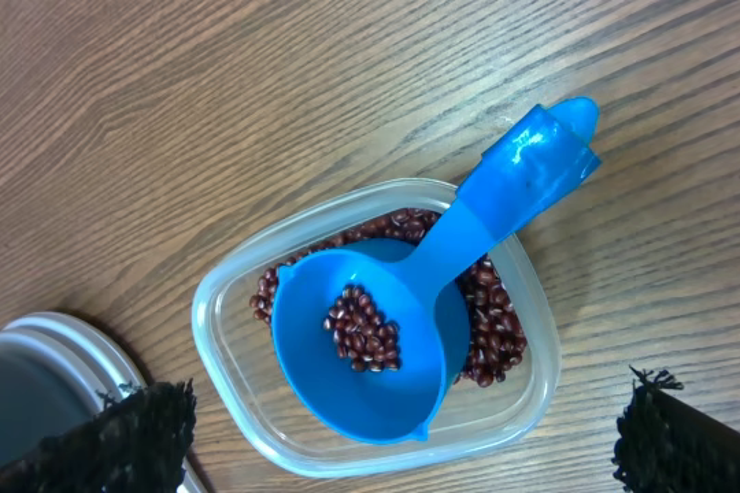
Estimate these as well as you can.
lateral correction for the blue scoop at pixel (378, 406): left
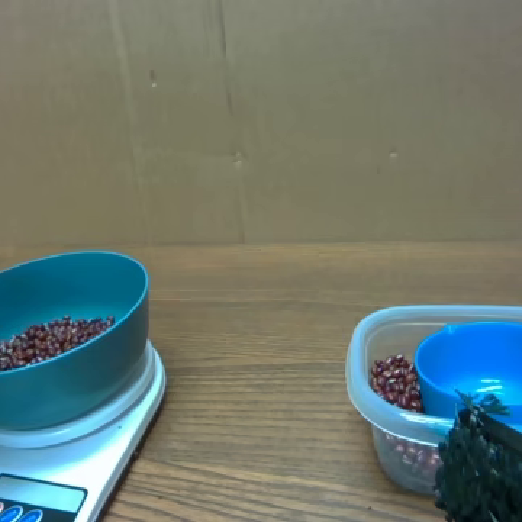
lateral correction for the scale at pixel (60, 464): left
